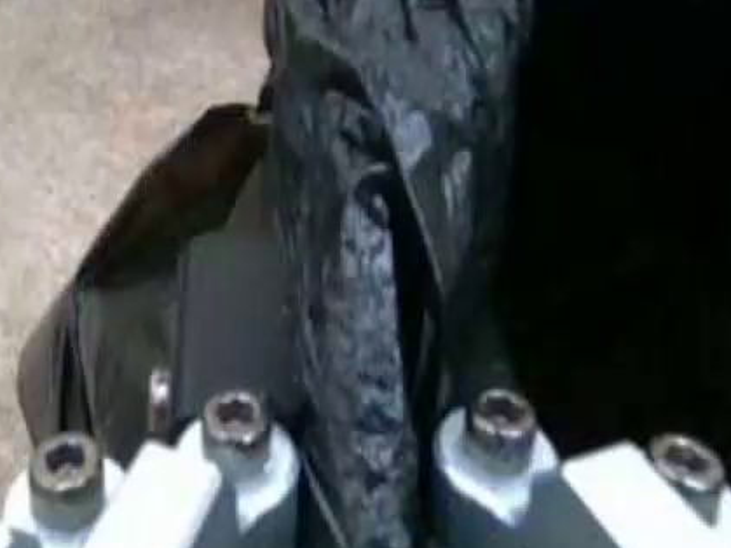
**Tell me how far into the scene pixel (0, 98) sits, measured from the camera. No need to be exact.**
63 cm

**How far does pixel (177, 13) lie from the point of view of this shot? No need to be exact.**
78 cm

**If I'm looking through this camera, how far away is pixel (7, 316)? No need to be exact.**
52 cm

**what is distance of pixel (61, 170) to the camera
No need to be exact.**
61 cm

**Is pixel (37, 70) farther from the camera than pixel (70, 245), or is it the other way around?**
Pixel (37, 70)

**Depth of pixel (13, 123) from the viewer? No need to be exact.**
62 cm

**Checking: how far is pixel (13, 123) from pixel (61, 170)? No need to be exact.**
5 cm

